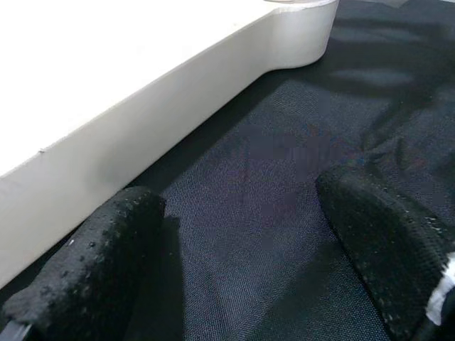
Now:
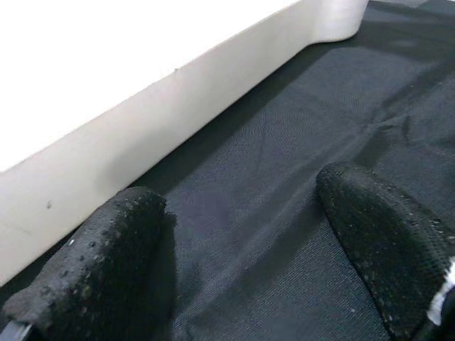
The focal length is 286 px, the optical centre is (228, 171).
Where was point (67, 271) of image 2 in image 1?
on the gripper
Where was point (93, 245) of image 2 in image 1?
on the gripper
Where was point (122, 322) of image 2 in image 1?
on the gripper
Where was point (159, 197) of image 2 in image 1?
on the gripper
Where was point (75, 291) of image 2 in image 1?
on the gripper
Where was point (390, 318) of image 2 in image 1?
on the gripper
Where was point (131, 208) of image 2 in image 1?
on the gripper
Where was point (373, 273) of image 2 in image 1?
on the gripper
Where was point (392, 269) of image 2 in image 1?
on the gripper
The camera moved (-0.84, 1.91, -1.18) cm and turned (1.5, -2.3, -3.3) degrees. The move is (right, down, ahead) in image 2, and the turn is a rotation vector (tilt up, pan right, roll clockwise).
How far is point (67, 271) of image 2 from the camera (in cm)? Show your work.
Same point in image 1: it moves with the camera, so can't triangulate
Depth by eye: about 5.7 cm
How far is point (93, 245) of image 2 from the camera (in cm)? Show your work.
Same point in image 1: it moves with the camera, so can't triangulate
Depth by eye: about 6.2 cm
